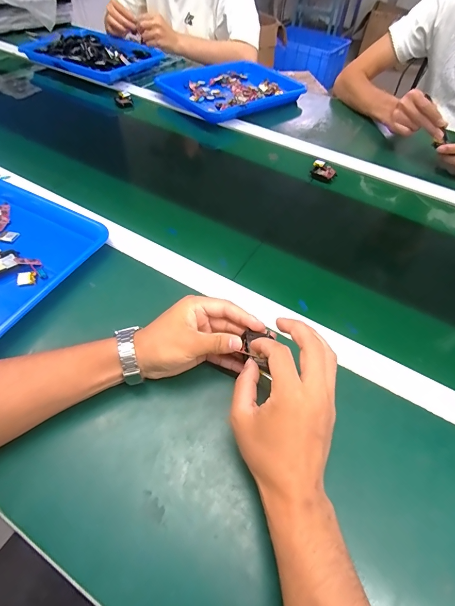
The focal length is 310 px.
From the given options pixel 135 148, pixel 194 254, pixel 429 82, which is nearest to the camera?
pixel 194 254

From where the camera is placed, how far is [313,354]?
262mm

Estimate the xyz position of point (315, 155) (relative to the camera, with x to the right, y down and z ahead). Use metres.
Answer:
(0.182, -0.303, 0.648)

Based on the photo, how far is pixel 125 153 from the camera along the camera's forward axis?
110.0cm

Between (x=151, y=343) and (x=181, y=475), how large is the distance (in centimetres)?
12.8

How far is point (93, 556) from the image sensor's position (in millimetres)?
264

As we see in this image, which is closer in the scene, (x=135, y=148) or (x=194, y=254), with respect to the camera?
(x=194, y=254)

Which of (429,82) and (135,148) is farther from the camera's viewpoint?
(135,148)

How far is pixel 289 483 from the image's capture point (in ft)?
0.777

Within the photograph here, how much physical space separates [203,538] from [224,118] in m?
0.745

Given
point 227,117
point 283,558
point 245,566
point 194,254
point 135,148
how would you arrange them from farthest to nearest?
point 135,148, point 227,117, point 194,254, point 245,566, point 283,558

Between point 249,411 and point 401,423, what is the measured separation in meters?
0.186

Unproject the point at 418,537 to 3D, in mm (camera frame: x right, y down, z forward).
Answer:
(170, 209, 281)

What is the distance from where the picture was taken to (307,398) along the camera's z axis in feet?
0.788

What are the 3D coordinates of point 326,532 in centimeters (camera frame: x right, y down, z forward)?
(7.2, 16.6, 22.7)

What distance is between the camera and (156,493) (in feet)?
0.947

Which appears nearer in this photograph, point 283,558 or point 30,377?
point 283,558

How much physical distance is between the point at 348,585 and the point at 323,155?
67.4 cm

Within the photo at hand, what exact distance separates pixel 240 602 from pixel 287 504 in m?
0.094

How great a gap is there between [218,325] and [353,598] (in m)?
0.233

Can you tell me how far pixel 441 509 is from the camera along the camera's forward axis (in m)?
0.293

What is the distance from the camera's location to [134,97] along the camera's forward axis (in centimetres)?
77.9

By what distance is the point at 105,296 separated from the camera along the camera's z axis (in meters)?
0.425
